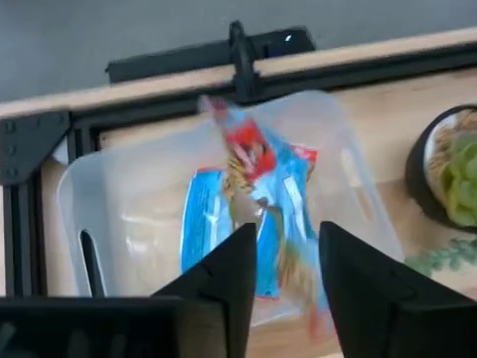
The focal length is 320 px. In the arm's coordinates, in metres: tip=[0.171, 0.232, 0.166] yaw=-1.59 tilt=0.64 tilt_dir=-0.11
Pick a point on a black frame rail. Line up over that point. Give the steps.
Black frame rail: at (32, 133)
Going straight down, the gripper lands at: (263, 259)
Gap right in the image: about -0.200 m
Gap up in the image: about 0.107 m
Image right, in the arm's axes = (cos(yaw), sin(yaw)) = (cos(-1.59), sin(-1.59)) = (-0.019, -1.000)
Image up, in the arm's axes = (-sin(yaw), cos(yaw)) = (1.000, -0.019)
Move = gap right * image right + gap up * image up = -0.200 * (-0.019, -1.000) + 0.107 * (1.000, -0.019) = (0.111, 0.198) m
Goal = tip + move = (0.171, 0.232) + (0.111, 0.198) = (0.282, 0.430) m
Length of the move = sqrt(0.111^2 + 0.198^2) = 0.227 m
Lined up before the move (within 0.02 m)? 0.227 >= 0.02, so no
